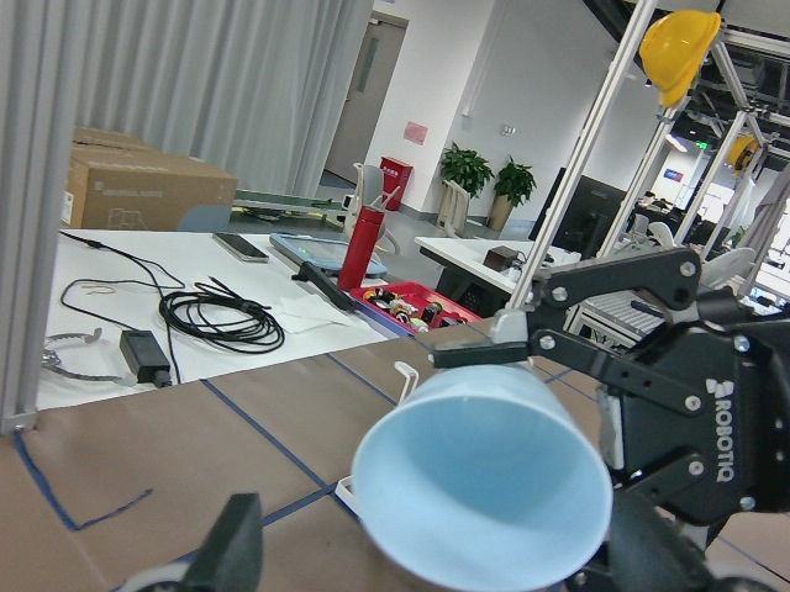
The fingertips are 310 millimeters off the table.
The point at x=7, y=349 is 100 millimeters above the table.
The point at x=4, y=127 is 295 millimeters above the table.
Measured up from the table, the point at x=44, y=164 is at 270 millimeters.
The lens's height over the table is 404 millimeters.
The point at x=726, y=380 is 356 millimeters above the table.
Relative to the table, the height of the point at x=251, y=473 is 0 millimeters.
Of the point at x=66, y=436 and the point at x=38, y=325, the point at x=38, y=325 is higher.
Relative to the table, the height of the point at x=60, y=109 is 316 millimeters.
